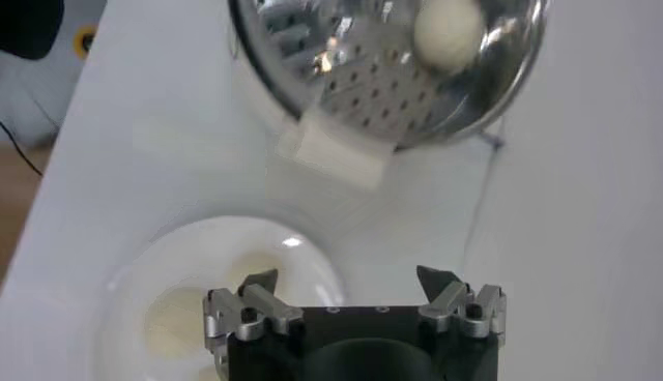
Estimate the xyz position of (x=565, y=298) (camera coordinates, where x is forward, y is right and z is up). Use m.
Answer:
(0.662, 0.453, -0.199)

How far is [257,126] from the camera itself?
451 mm

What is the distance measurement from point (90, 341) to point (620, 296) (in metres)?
0.95

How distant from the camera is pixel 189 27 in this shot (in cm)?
41.8

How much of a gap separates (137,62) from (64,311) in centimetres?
30.0

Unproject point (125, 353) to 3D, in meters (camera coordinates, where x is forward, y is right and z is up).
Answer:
(0.403, -0.248, -0.187)

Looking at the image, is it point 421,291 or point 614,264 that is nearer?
point 421,291

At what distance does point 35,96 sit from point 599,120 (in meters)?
1.19

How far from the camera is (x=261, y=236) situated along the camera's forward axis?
448mm

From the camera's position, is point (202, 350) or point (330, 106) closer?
point (330, 106)

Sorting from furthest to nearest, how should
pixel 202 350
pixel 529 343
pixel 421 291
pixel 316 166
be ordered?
pixel 529 343, pixel 421 291, pixel 202 350, pixel 316 166

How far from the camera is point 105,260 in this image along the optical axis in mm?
398

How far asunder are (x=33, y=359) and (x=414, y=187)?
1.728ft

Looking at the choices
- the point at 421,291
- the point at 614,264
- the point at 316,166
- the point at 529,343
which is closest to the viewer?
the point at 316,166

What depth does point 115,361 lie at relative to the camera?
1.307ft

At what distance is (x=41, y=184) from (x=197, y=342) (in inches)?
10.10

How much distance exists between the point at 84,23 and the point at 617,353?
1384 millimetres

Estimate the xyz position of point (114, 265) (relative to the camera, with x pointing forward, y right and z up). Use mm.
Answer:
(402, -261, -82)

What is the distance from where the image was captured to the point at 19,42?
0.72 meters

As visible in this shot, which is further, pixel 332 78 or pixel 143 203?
pixel 143 203

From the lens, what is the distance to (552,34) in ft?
2.01

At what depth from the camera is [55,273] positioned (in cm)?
38.2

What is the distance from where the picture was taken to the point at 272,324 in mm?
152
